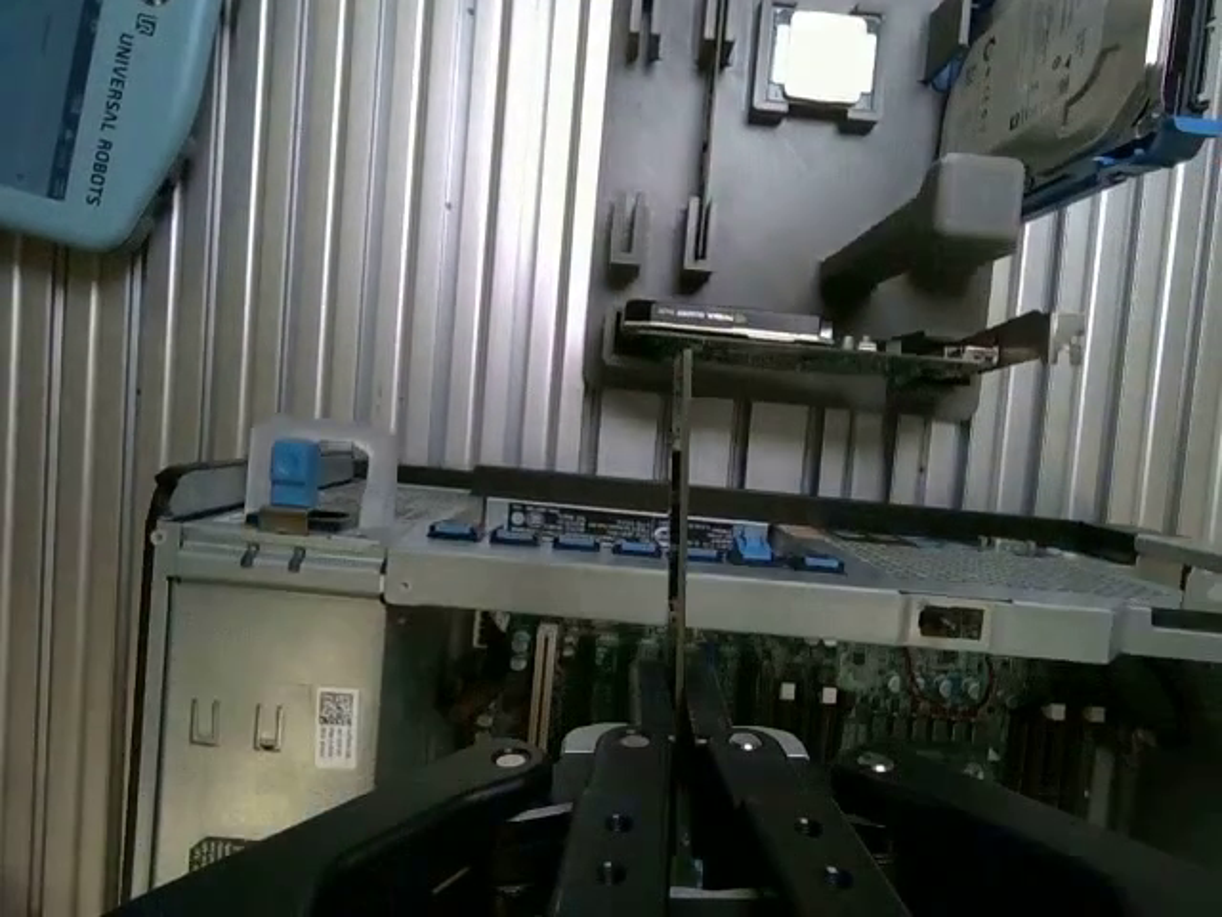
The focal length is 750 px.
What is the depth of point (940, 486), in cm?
39.9
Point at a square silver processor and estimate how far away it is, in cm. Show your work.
Pixel: (825, 52)
Endpoints: (774, 53), (875, 64)
Size in the image = √((875 − 774)² + (64 − 53)²) = 102 px
Actual size ≈ 5.0 cm
Distance = focal length × actual size ÷ size in the image = 750 × 5.0 ÷ 102 = 36.8 cm
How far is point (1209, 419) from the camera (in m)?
0.400
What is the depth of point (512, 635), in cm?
37.8
